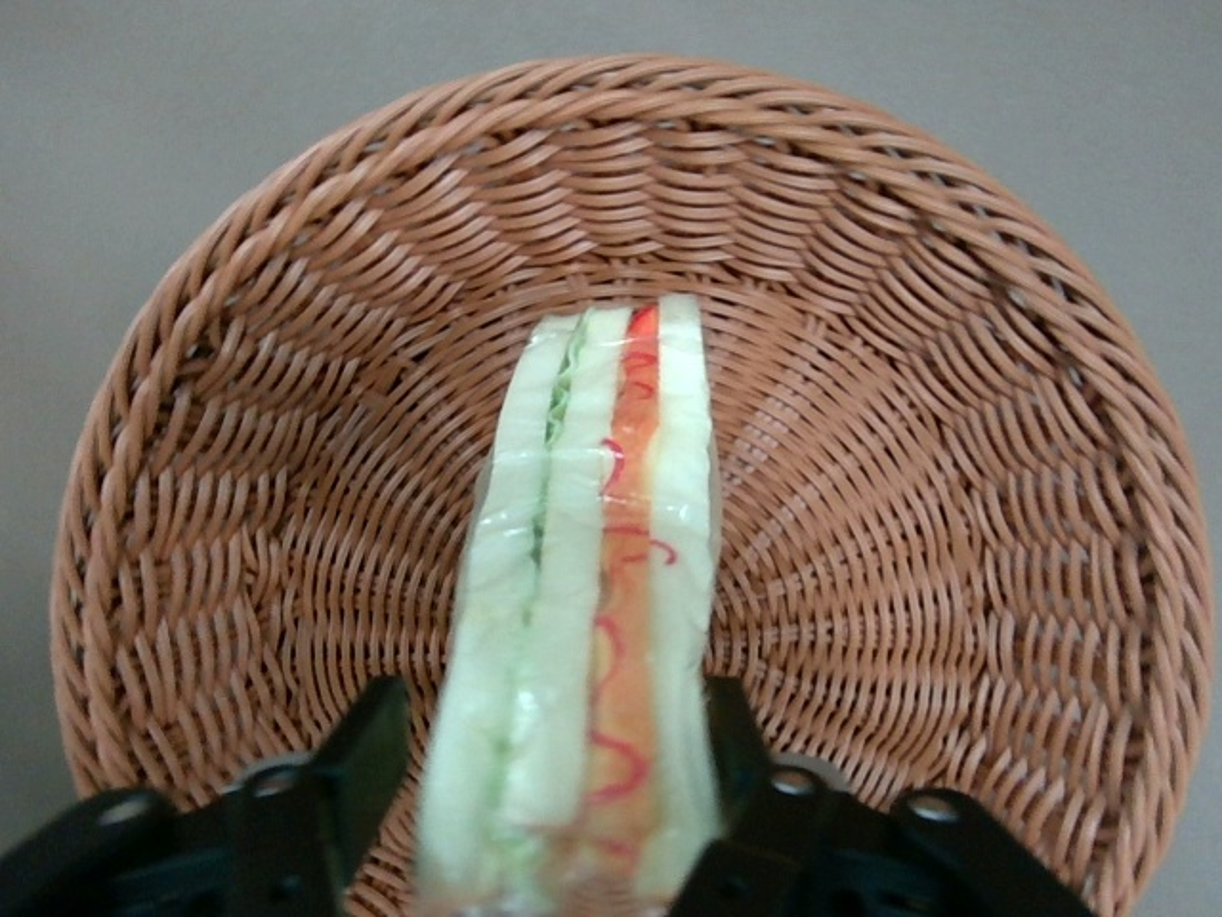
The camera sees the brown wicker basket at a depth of 22.4 centimetres.
